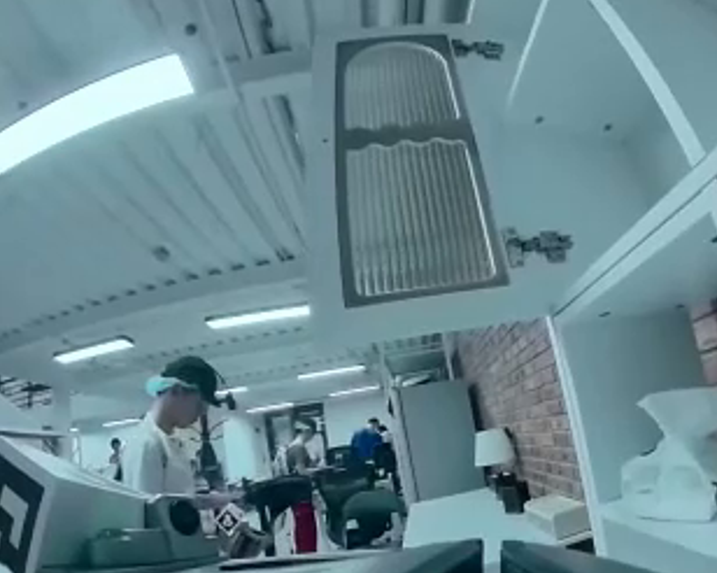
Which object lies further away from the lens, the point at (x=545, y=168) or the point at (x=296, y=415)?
point at (x=296, y=415)
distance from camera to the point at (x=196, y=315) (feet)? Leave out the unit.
12.1
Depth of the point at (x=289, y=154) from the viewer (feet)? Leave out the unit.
7.6
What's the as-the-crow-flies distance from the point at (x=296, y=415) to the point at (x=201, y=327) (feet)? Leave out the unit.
4.6
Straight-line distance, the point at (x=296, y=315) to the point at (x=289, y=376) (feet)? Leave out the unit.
2.6
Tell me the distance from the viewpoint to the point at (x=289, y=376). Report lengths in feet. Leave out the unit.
13.3
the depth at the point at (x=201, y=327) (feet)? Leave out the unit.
12.9
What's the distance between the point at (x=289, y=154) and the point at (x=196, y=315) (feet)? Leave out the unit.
6.8
